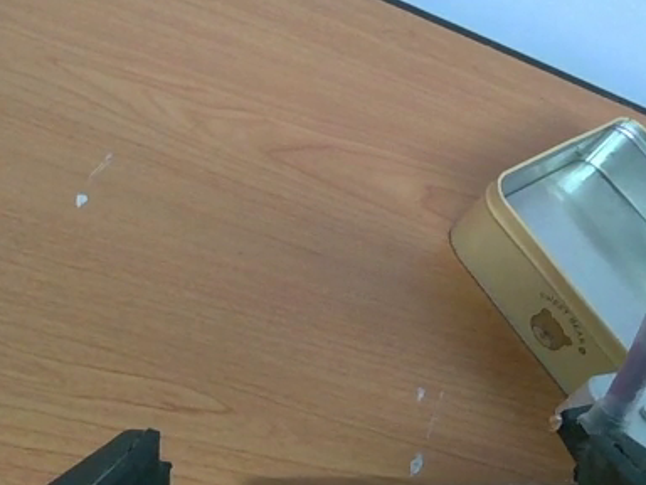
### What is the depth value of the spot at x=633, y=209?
19.8 inches

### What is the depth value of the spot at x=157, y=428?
11.8 inches

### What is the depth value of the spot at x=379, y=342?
14.3 inches

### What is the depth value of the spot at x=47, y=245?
13.0 inches

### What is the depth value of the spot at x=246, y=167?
15.7 inches

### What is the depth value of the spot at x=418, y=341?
14.7 inches

